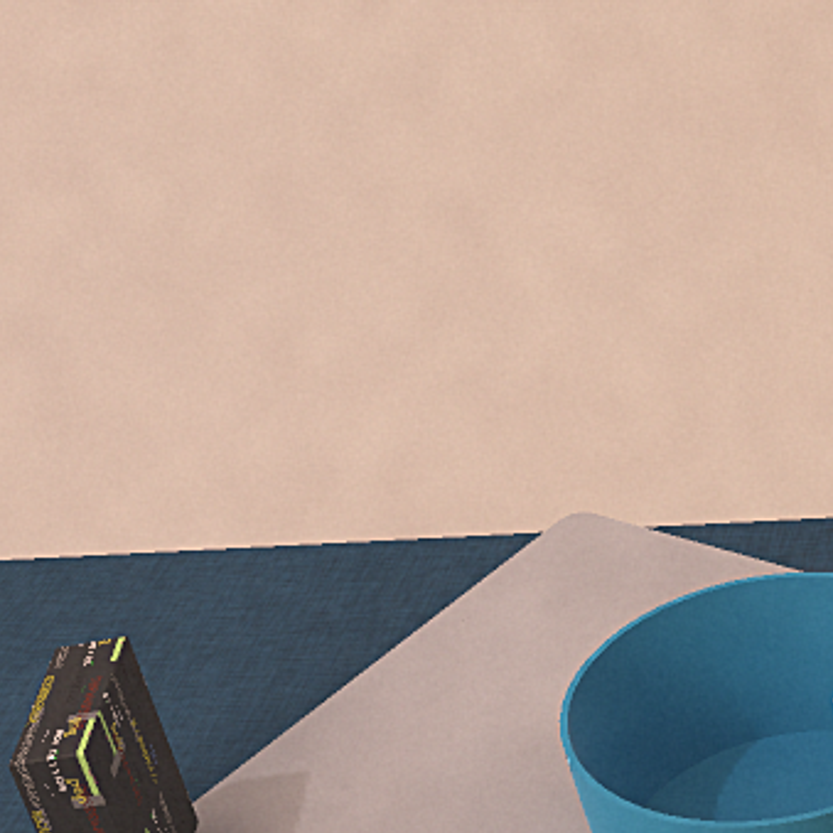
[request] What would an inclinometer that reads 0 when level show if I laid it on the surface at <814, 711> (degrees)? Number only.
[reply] 84
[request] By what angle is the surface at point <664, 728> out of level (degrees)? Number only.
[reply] 85
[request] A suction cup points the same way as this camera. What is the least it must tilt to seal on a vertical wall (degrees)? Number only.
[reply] 27
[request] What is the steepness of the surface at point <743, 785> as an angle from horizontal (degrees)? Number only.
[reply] 0
